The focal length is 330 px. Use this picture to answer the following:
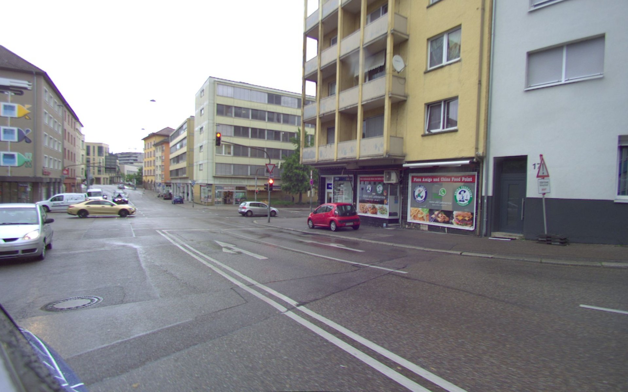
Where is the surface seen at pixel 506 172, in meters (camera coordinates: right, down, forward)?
(7.78, -0.85, 12.87)

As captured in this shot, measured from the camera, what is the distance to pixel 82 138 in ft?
254

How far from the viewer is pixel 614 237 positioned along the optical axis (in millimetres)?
10211

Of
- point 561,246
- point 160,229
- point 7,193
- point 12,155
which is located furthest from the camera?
point 7,193

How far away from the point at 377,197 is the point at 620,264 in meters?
11.5

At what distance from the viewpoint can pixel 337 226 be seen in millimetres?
16758

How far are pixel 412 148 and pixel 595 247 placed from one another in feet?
26.4

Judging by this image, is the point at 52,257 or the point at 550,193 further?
the point at 550,193

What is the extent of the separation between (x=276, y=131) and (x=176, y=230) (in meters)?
39.1

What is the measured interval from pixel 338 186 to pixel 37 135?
3916cm

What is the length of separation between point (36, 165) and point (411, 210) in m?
44.6

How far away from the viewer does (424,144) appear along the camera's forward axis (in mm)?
15407

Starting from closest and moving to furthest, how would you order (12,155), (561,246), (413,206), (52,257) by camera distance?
1. (52,257)
2. (561,246)
3. (413,206)
4. (12,155)

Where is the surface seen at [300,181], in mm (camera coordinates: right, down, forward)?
(-1413, -1980, 51042)

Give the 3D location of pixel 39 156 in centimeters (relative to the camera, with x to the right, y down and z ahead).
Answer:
(-3266, -457, 3952)

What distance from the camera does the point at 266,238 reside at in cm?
1451

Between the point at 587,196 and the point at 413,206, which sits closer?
the point at 587,196

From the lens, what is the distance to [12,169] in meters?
38.3

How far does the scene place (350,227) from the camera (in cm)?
1736

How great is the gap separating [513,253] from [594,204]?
350 centimetres

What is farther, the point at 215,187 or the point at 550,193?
the point at 215,187

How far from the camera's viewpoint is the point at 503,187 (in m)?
12.9

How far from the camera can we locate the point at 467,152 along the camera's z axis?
1356 centimetres
